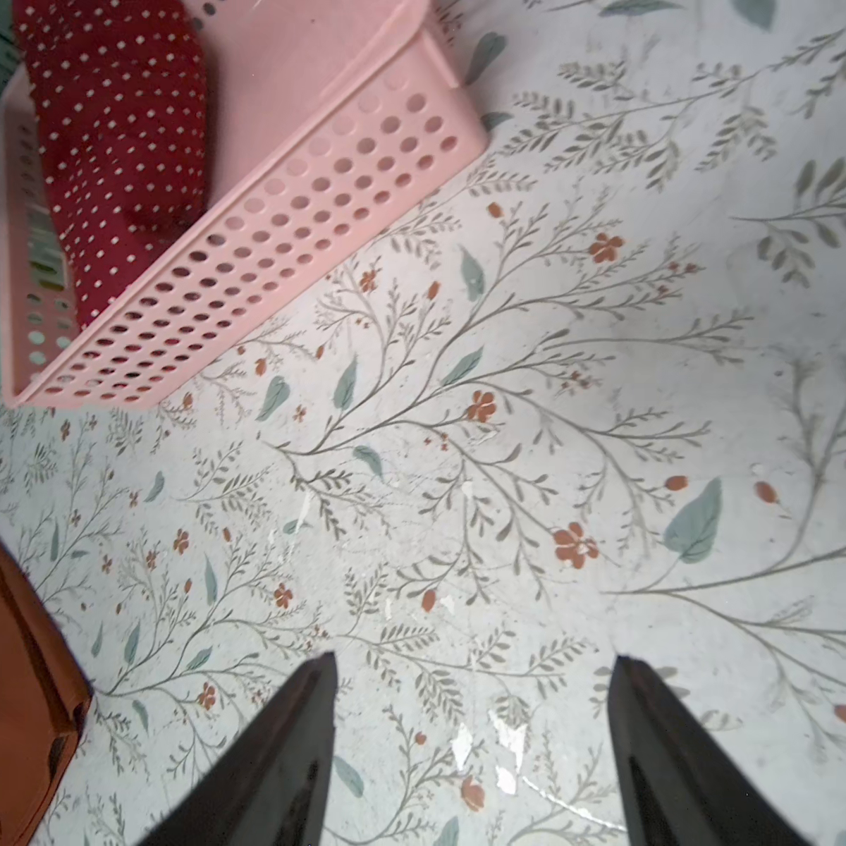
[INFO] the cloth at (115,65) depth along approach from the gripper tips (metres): 0.335
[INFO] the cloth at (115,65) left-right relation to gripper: left
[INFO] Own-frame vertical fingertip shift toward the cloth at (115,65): up
